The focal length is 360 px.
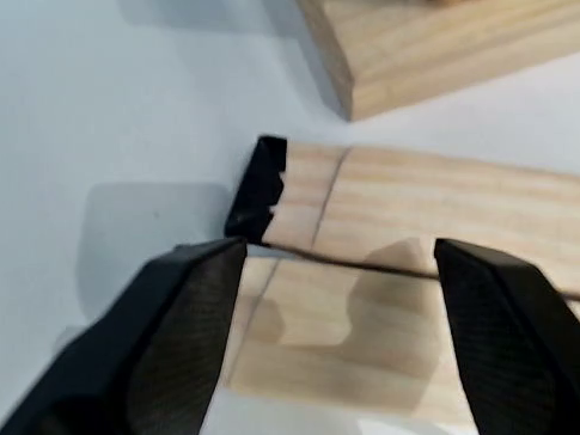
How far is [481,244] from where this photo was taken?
104mm

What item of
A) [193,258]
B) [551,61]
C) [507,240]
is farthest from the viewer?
[551,61]

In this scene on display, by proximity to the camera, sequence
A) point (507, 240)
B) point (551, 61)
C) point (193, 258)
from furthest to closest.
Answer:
1. point (551, 61)
2. point (507, 240)
3. point (193, 258)

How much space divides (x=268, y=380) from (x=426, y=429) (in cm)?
4.8

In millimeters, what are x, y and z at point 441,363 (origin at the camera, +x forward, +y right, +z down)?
(97, 43, 41)

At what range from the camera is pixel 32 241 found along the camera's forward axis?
123 millimetres

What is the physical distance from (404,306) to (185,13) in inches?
5.25

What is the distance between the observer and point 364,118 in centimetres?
12.8

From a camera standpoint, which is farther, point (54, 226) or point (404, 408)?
point (54, 226)

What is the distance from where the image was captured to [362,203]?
11.1 cm

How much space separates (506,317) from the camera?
0.059 meters

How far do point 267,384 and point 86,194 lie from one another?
8.4 centimetres

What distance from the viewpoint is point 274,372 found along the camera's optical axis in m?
0.101

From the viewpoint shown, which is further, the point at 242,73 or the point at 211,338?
the point at 242,73

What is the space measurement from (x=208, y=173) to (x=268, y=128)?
26 millimetres

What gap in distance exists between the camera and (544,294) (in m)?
0.061

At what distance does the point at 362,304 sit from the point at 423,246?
0.083 ft

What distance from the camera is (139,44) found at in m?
0.143

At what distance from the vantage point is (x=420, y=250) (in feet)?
0.346

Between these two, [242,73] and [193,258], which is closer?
[193,258]

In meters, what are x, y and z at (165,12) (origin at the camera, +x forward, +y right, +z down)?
(0.147, -0.046, -0.077)

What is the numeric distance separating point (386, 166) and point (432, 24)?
45 millimetres

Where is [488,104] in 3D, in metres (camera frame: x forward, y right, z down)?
(0.127, 0.072, -0.041)
